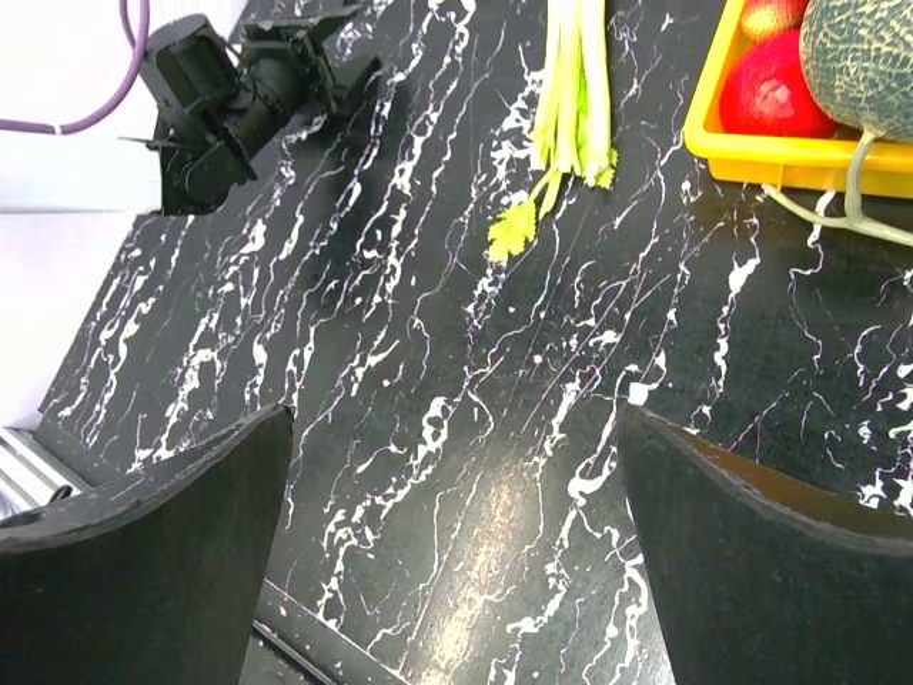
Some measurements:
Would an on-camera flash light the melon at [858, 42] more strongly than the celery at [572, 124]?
Yes.
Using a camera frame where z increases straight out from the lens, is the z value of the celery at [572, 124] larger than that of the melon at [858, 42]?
Yes.
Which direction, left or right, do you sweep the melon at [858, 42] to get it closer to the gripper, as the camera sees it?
Left.
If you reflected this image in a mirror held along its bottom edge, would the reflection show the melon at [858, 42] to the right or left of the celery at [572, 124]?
Right.
